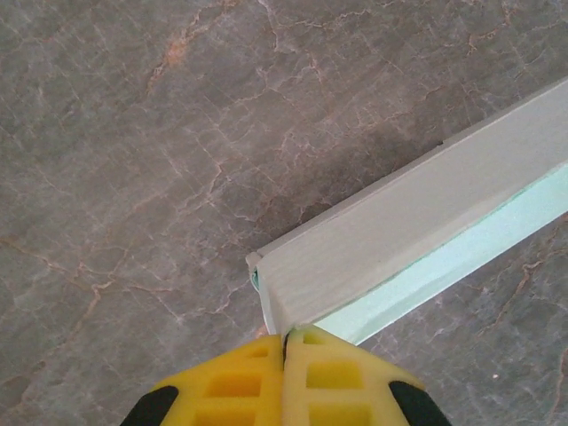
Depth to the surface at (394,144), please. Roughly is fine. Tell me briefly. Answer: 0.23 m, roughly.
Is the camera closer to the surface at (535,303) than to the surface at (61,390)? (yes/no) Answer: no
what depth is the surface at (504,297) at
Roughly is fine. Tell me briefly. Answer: Around 0.25 m.
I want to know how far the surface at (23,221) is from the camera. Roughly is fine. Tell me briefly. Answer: Looks like 0.20 m.
